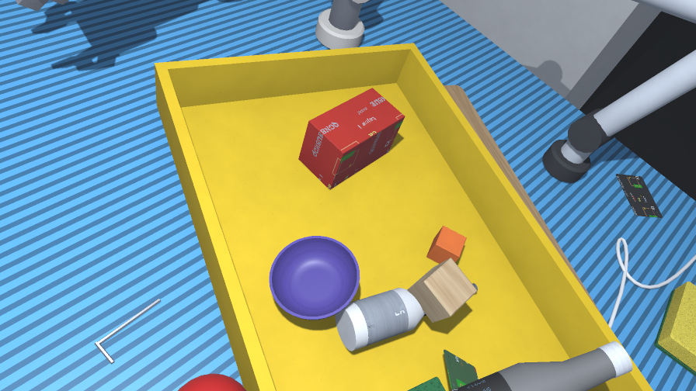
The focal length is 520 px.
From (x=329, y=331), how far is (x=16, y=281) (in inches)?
13.17

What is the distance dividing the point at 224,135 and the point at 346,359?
34.7cm

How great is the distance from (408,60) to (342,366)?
1.626 ft

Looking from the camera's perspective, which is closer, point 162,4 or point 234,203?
point 234,203

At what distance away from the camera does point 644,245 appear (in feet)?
2.652

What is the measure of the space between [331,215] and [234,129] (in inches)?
7.34

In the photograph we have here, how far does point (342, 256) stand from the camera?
23.64 inches

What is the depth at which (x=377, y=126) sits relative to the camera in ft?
2.286

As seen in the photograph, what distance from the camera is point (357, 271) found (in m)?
0.575

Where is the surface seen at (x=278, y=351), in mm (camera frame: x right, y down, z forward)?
(-75, 168, 566)

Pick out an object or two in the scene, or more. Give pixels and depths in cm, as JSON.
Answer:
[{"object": "bottle", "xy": [377, 318], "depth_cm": 56.4}, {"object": "card", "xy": [638, 195], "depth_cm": 87.4}, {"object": "box", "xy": [349, 137], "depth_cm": 67.1}]

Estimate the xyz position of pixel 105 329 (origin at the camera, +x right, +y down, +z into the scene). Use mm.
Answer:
(-250, 138, 539)

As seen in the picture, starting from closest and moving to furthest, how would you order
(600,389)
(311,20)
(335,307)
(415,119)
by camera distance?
1. (335,307)
2. (600,389)
3. (415,119)
4. (311,20)

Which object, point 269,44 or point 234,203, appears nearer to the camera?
point 234,203

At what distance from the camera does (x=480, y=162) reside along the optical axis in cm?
73.2

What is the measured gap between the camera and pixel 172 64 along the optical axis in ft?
2.230

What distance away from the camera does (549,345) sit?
655 millimetres

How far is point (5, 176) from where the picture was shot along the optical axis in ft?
2.008
